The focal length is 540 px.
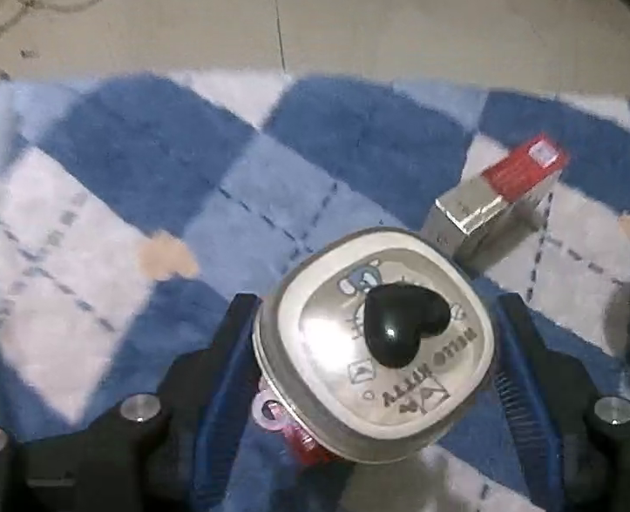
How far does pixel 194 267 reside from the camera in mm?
272

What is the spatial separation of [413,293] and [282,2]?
4.803 ft

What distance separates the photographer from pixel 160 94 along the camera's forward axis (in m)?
0.335

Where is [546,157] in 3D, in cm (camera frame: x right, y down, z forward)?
(12.7, -5.2, 27.3)

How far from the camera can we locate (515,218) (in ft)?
1.041

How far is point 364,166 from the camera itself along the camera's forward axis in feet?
1.051

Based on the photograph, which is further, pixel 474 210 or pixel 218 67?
pixel 218 67

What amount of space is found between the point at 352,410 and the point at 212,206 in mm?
216

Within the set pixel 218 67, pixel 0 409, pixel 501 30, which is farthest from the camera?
pixel 501 30

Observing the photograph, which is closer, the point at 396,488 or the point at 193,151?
the point at 396,488

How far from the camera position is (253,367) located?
0.107m

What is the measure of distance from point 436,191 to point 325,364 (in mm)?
241

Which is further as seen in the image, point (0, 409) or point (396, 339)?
point (0, 409)

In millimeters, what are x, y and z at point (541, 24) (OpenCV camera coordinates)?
(743, -748, 1542)

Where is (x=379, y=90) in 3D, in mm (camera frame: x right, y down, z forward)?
(44, -115, 361)

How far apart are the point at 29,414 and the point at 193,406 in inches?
7.23

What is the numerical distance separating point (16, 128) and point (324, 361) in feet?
0.974

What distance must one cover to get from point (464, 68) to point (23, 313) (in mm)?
1311

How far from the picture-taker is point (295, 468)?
0.229 meters

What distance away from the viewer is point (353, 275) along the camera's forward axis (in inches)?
4.09

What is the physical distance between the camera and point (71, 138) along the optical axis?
0.305 metres

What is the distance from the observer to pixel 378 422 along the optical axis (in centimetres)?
9.2

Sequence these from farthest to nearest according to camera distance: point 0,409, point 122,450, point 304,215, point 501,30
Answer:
point 501,30, point 304,215, point 0,409, point 122,450
